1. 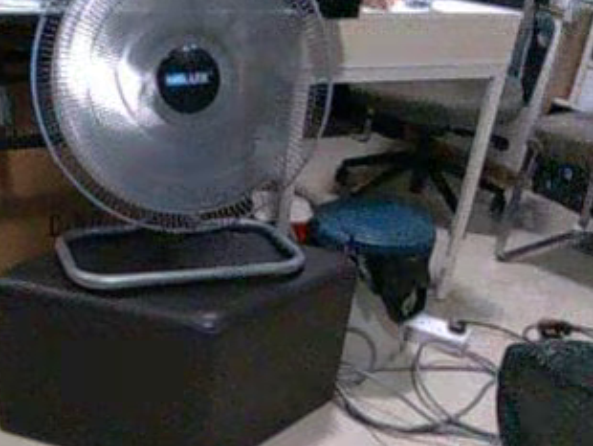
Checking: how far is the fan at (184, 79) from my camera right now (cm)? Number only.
110.4

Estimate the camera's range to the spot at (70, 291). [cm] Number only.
110.9

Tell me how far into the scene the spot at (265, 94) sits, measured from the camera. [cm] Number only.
117.3

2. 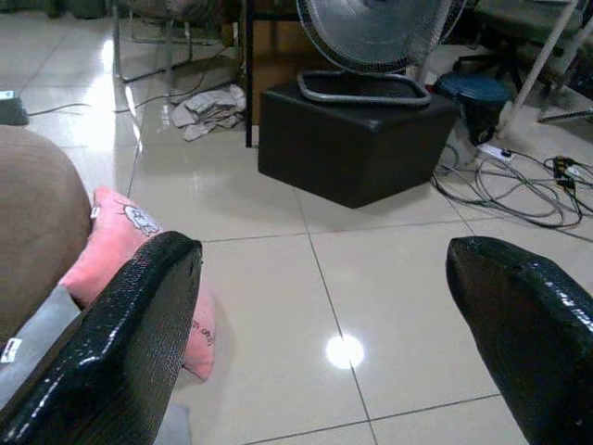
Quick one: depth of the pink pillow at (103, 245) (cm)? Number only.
60.8

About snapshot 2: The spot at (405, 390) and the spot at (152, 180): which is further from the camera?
spot at (152, 180)

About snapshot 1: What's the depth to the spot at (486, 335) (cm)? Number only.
172.2

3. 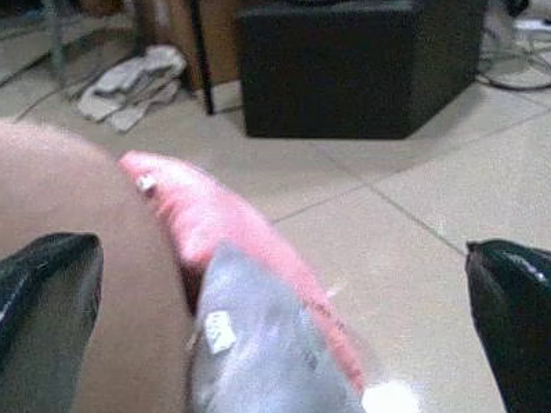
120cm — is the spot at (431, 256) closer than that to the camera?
Yep

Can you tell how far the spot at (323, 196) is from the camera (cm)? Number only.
109.6

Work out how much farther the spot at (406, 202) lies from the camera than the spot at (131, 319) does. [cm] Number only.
64.6

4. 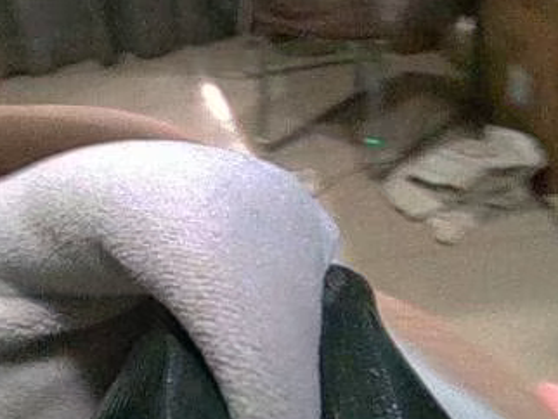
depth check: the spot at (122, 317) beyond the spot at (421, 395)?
Yep

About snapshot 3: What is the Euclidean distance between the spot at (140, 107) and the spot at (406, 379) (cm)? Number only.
99.9

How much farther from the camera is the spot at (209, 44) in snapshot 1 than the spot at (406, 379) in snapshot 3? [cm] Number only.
37.2

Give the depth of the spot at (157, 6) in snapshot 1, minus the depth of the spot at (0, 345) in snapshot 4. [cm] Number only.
103.2

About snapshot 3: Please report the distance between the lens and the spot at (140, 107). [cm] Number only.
145.5

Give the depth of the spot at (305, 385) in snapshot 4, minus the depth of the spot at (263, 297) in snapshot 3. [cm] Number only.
-36.9

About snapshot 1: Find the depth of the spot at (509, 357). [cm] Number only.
10.7

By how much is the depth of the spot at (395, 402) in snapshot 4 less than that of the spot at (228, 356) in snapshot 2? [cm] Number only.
74.0

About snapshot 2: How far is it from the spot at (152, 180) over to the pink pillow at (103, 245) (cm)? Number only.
64.7

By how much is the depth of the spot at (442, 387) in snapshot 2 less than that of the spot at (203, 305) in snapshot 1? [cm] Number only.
31.5

